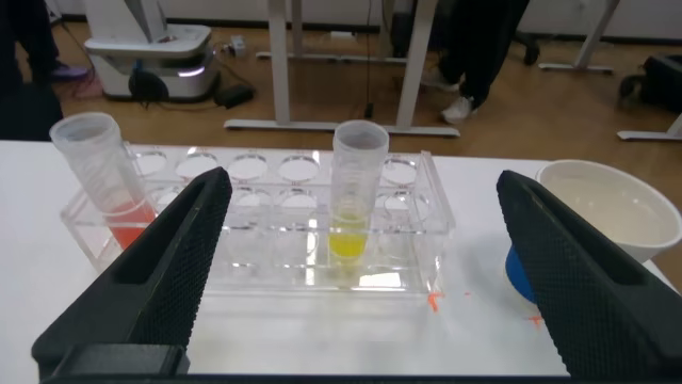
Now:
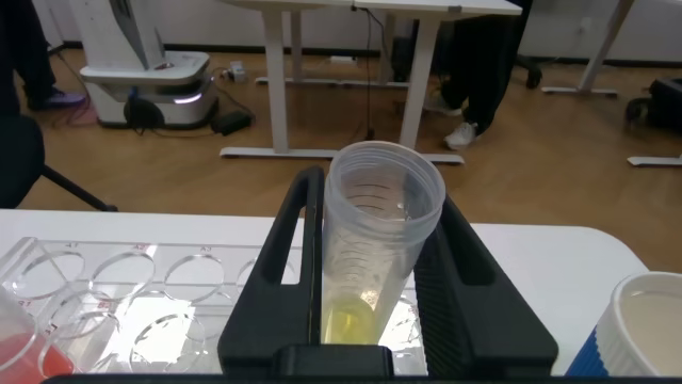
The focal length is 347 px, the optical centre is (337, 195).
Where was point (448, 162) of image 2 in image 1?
[444, 135]
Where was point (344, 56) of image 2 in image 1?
[344, 31]
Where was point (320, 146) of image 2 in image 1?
[321, 119]
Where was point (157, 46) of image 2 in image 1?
[159, 19]
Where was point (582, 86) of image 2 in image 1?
[578, 63]
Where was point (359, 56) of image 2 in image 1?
[359, 31]
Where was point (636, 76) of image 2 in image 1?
[633, 53]
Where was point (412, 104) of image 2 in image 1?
[410, 79]
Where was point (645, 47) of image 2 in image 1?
[644, 24]
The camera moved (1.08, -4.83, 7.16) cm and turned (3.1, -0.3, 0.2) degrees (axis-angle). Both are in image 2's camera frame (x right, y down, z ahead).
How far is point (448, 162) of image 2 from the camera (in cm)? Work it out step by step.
In image 1: (444, 135)
Lens distortion: small
Without the rotation = (444, 135) rotated by (-3.1, 0.3, -0.2) degrees = (445, 154)
Disparity in y = 154 - 162 = -8 px, too small to triangulate
Depth ≈ 167.8 cm
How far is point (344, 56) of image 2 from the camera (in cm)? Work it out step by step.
In image 1: (344, 31)
Lens distortion: small
Without the rotation = (344, 31) rotated by (-3.1, 0.3, -0.2) degrees = (345, 53)
Disparity in y = 53 - 56 = -3 px, too small to triangulate
Depth ≈ 293.6 cm
